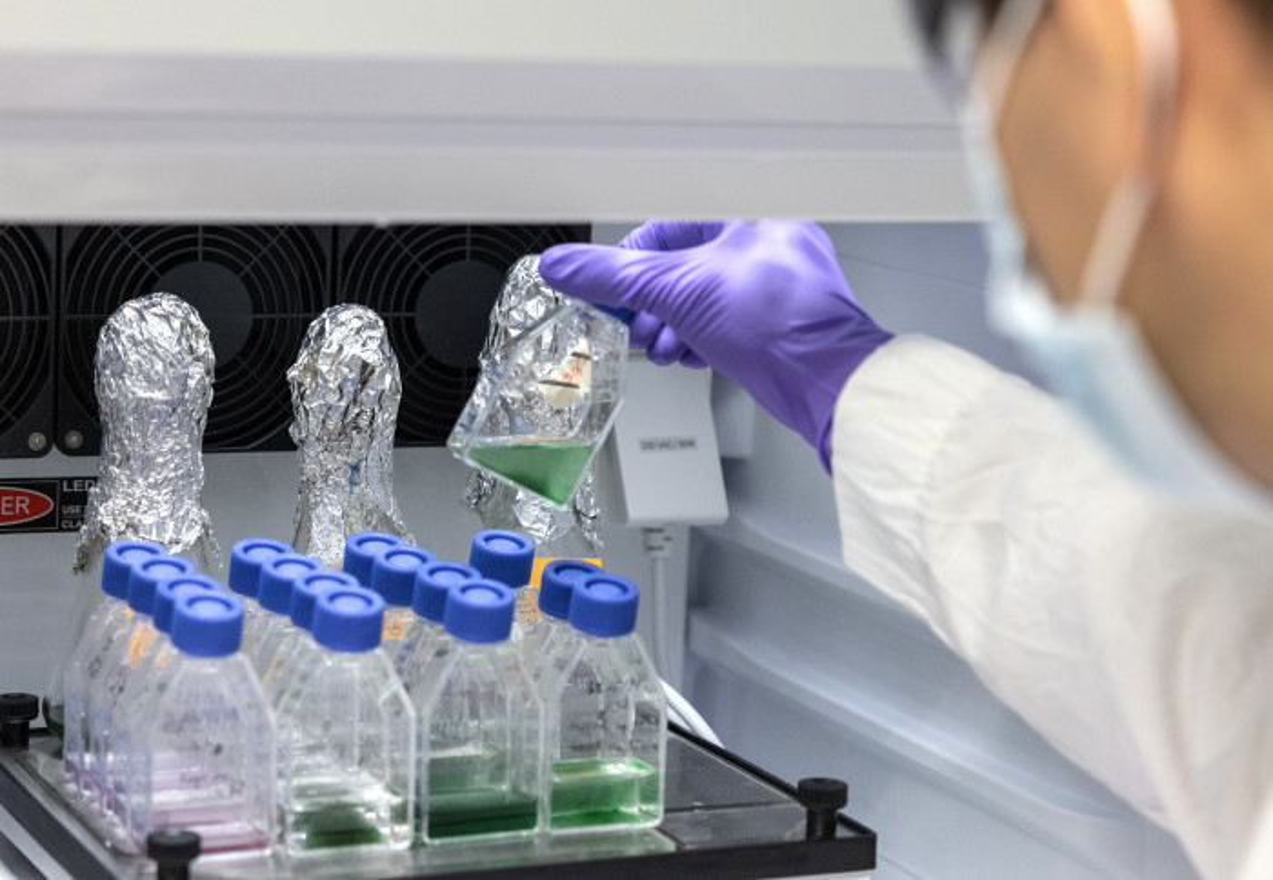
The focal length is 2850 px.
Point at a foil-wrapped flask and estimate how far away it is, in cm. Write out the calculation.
Location: (142, 450)
Edge pixels: (59, 733), (175, 297)
Apparent span = √((175 - 59)² + (733 - 297)²) = 451 px
Actual span ≈ 19.7 cm
Depth = focal length × actual span / apparent span = 2850 × 19.7 / 451 = 124.5 cm
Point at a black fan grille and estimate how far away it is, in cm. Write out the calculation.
Location: (233, 313)
Edge pixels: (66, 302), (310, 320)
Apparent span = √((310 - 66)² + (320 - 302)²) = 245 px
Actual span ≈ 11.3 cm
Depth = focal length × actual span / apparent span = 2850 × 11.3 / 245 = 131.4 cm
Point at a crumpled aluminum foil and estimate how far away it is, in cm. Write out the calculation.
Location: (482, 484)
Edge pixels: (511, 270), (541, 542)
Apparent span = √((541 - 511)² + (542 - 270)²) = 274 px
Actual span ≈ 12.9 cm
Depth = focal length × actual span / apparent span = 2850 × 12.9 / 274 = 134.2 cm
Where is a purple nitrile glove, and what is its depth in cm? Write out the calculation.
Location: (737, 308)
Edge pixels: (548, 250), (864, 359)
Apparent span = √((864 - 548)² + (359 - 250)²) = 334 px
Actual span ≈ 13.7 cm
Depth = focal length × actual span / apparent span = 2850 × 13.7 / 334 = 116.9 cm
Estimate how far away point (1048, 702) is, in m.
1.07
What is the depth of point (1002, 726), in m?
1.31
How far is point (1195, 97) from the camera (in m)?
0.81
